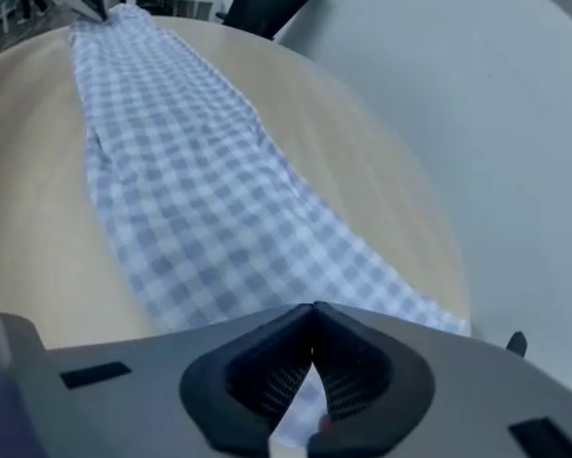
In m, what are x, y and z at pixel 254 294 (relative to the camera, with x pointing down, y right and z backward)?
(0.046, -0.023, -0.148)

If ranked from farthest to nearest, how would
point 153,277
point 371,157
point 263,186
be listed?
point 371,157
point 263,186
point 153,277

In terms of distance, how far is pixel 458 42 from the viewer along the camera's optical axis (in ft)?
1.127

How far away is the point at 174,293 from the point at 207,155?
0.127 m

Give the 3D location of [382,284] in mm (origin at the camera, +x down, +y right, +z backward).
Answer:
(54, 89, -183)

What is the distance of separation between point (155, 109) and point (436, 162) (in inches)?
29.82

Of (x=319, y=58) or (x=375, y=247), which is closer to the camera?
(x=375, y=247)

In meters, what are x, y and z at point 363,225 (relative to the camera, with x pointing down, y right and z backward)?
(-0.003, 0.082, -0.213)

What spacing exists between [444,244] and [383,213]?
0.377 feet

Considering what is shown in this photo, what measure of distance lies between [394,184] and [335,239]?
0.533 ft

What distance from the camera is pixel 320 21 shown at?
2.139 feet

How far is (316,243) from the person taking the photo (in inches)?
7.24

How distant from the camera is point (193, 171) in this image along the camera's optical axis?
17.8 cm

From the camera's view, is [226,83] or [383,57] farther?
[383,57]

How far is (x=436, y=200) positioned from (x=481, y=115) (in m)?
0.422

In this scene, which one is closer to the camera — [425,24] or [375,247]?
[375,247]

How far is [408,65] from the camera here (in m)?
0.497

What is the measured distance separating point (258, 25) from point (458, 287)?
1.043 m

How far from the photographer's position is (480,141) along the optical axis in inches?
17.03

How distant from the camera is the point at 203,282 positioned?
0.142 metres

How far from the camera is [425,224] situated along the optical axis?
0.257m

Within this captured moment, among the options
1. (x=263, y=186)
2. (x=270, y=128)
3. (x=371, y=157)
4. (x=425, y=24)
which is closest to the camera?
(x=263, y=186)

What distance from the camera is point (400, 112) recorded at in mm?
596
